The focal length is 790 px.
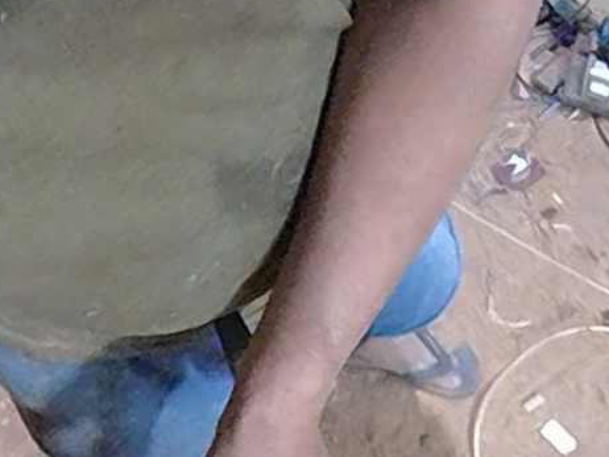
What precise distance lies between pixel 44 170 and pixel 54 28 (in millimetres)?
68

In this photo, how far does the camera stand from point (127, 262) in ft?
1.125

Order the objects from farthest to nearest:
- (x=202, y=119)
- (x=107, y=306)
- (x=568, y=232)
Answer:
(x=568, y=232), (x=107, y=306), (x=202, y=119)

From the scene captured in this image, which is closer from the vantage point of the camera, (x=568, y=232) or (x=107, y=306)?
(x=107, y=306)

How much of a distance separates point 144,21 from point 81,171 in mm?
74

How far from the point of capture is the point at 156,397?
0.608 m

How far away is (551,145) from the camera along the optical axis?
1.702 m

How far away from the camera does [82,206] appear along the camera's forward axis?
1.004 ft

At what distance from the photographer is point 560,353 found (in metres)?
1.428

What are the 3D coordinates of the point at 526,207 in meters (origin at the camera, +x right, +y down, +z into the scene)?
(0.461, -0.047, 1.619)

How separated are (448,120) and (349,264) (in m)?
0.081

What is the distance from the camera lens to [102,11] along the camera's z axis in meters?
0.234

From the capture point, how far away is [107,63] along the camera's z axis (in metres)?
0.260

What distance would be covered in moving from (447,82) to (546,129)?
58.57 inches

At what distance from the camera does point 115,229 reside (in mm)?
321

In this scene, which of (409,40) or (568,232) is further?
(568,232)

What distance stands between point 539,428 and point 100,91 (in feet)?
4.081

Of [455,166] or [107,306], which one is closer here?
[455,166]

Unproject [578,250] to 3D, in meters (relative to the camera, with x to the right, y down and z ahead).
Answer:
(0.548, 0.041, 1.569)

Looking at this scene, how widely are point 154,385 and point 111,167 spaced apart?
31.9 cm

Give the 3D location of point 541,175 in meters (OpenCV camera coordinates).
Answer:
(0.506, -0.116, 1.663)

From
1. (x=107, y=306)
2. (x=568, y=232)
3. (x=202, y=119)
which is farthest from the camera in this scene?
(x=568, y=232)

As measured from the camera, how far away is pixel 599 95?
1.714 metres
